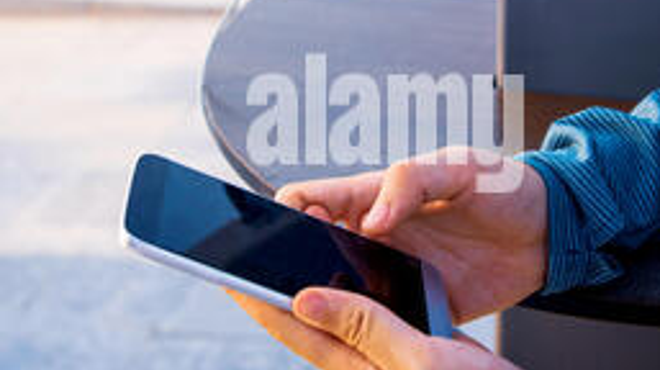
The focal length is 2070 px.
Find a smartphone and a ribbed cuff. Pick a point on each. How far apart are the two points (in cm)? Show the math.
Smartphone: at (268, 245), depth ≈ 90.1 cm
Ribbed cuff: at (568, 235), depth ≈ 94.6 cm
Gap across the image ≈ 13.5 cm
Depth gap = 94.6 − 90.1 = 4.5 cm
Straight-line distance = √(gap across the image² + depth gap²) = √(13.5² + 4.5²) = 14.2 cm
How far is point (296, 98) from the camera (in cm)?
109.7
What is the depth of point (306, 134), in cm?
106.0
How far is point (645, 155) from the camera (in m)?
0.963
